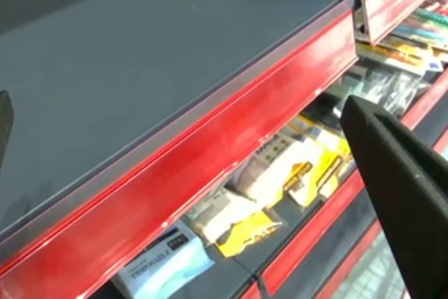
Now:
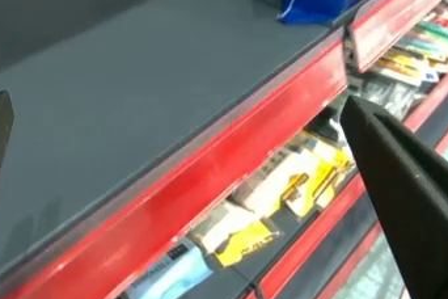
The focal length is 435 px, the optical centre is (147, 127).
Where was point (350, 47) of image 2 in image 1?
[361, 18]
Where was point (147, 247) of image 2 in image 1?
[145, 223]
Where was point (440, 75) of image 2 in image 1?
[445, 64]
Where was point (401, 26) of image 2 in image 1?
[413, 0]
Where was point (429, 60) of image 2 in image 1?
[433, 50]
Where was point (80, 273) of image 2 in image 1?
[72, 249]
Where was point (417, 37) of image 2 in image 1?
[420, 26]
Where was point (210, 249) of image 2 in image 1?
[211, 240]
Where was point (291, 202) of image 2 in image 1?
[294, 192]
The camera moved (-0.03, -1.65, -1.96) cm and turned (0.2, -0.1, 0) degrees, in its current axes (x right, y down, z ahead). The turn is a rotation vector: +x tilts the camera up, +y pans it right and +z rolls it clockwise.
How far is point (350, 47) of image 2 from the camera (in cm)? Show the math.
In image 1: (361, 18)
Lens distortion: small
With the camera's turn undone = (361, 18) rotated by (-0.2, 0.1, 0) degrees = (362, 20)
Shift in y = 20 - 47 = -27 px
Pixels from centre = 20 - 127 = -107 px
Depth = (focal length * move down - pixels from centre * move ahead) / shift = (435 * (-1.65) - (-107) * (-1.96)) / (-27) = (-717.75 - 209.72) / (-27) = -927.47 / (-27) = 34.4 cm
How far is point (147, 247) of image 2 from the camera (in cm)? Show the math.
In image 1: (145, 223)
Lens distortion: small
With the camera's turn undone = (145, 223) rotated by (-0.2, 0.1, 0) degrees = (146, 225)
Shift in y = 225 - 247 = -22 px
Pixels from centre = 225 - 127 = 98 px
Depth = (focal length * move down - pixels from centre * move ahead) / shift = (435 * (-1.65) - 98 * (-1.96)) / (-22) = (-717.75 - (-192.08)) / (-22) = -525.67 / (-22) = 23.9 cm
